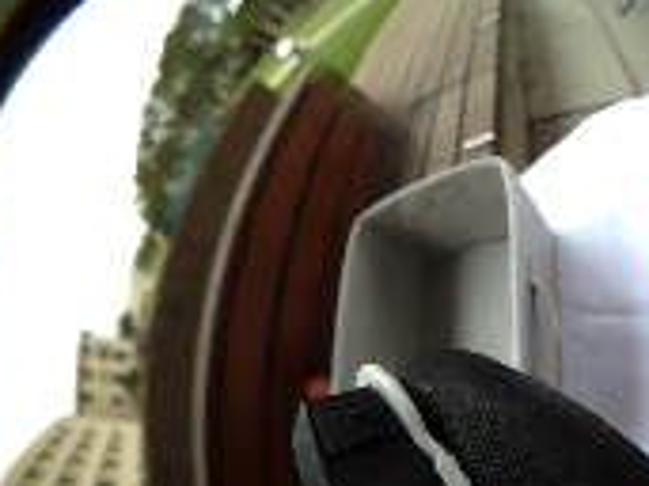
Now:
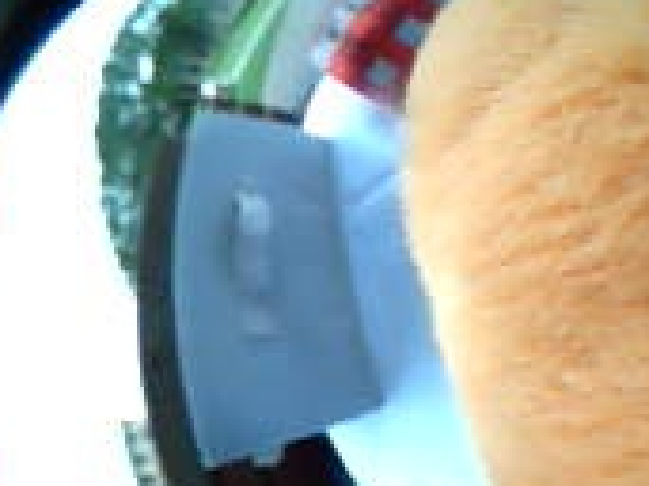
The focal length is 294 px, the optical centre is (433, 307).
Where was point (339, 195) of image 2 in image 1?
[565, 295]
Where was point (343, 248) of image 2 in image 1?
[565, 342]
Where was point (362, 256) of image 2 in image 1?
[585, 357]
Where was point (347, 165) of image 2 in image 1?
[580, 274]
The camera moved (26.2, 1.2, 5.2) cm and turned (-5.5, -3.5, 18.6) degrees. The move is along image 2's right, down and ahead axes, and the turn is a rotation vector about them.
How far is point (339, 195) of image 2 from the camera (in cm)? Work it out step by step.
Match in image 1: (565, 295)
Lens distortion: too large to triangulate
Depth ≈ 28.1 cm
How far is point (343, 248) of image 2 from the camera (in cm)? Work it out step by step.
Match in image 1: (565, 342)
Lens distortion: too large to triangulate
Depth ≈ 27.0 cm
